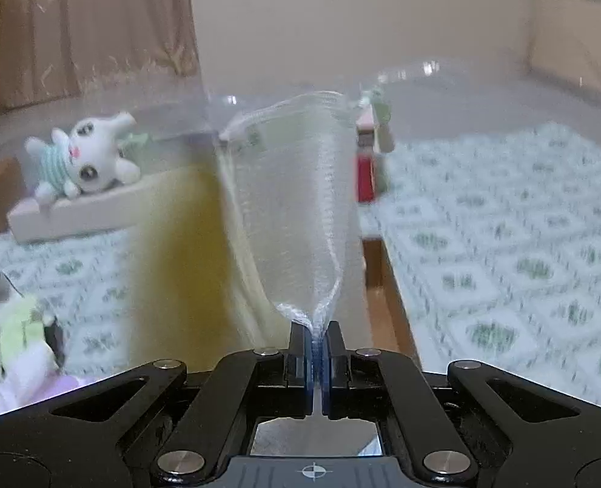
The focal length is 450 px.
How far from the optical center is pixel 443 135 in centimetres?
87.7

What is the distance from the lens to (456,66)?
4.819ft

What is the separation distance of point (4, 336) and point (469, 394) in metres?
0.466

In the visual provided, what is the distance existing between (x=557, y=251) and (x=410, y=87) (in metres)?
0.882

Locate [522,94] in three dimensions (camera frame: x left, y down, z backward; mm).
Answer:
(-632, -420, -1135)

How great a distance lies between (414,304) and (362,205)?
0.234 m

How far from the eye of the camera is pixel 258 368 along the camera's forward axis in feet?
0.302

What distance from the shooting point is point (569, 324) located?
400mm

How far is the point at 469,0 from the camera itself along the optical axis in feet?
4.480

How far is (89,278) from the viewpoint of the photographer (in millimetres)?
569

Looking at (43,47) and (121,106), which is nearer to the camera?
(121,106)

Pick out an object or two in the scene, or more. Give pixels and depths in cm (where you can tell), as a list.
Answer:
- white plush bunny (83,162): 63.8 cm
- brown cardboard box (387,282)
- yellow towel (187,252)
- white box (83,216): 66.1 cm
- clear mesh bag (299,203)

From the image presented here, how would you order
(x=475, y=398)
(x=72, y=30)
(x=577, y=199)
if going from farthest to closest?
(x=72, y=30) > (x=577, y=199) > (x=475, y=398)

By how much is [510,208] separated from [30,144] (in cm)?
75.2

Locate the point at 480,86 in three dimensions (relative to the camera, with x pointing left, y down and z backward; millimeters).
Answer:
(-539, -470, -1232)

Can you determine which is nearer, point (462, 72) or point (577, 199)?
point (577, 199)

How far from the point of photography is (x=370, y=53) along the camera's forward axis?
1438mm

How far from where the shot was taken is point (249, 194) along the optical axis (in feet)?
0.450
